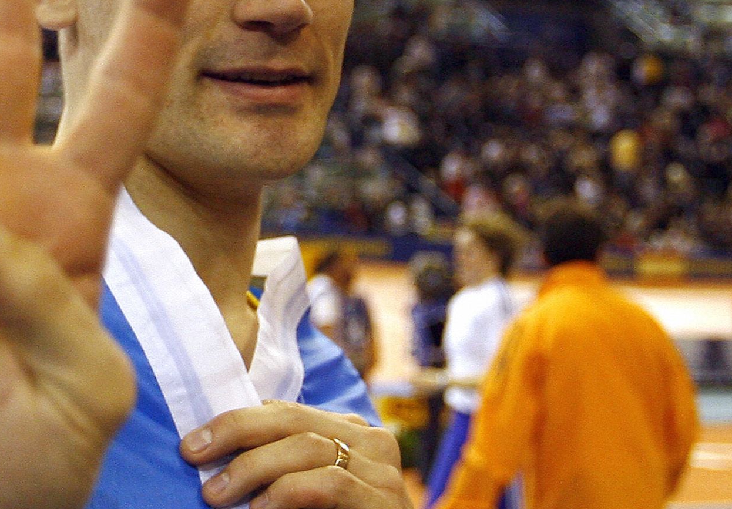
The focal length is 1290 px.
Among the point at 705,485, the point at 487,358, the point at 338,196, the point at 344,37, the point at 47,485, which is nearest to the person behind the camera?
the point at 47,485

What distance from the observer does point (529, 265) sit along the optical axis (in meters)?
25.7

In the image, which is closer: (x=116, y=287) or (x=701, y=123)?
(x=116, y=287)

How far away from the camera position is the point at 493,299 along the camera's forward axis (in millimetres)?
7388

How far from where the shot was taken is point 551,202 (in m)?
5.12

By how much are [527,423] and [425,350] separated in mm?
5492

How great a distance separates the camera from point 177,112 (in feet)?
4.76

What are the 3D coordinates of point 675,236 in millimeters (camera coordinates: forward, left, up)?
(28346, -6444, 373)

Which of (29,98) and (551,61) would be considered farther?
(551,61)

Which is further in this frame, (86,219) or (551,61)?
(551,61)

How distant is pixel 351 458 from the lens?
1363mm

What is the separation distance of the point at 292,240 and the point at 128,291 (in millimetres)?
478

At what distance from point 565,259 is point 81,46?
3.78m

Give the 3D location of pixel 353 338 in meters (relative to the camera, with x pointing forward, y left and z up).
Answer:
(9.97, 0.10, -0.64)

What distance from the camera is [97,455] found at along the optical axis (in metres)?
0.91

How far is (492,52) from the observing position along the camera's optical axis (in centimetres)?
3500

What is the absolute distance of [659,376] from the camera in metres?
4.89

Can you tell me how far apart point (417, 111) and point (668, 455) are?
2548cm

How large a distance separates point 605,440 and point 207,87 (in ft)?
11.5

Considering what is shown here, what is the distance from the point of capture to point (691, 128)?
33592mm

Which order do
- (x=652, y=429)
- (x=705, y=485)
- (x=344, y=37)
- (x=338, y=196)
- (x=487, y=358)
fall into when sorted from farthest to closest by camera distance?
(x=338, y=196) > (x=705, y=485) > (x=487, y=358) > (x=652, y=429) > (x=344, y=37)

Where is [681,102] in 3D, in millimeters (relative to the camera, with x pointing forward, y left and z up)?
(34238, -7916, 3872)

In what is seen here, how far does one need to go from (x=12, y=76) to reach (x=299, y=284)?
33.6 inches
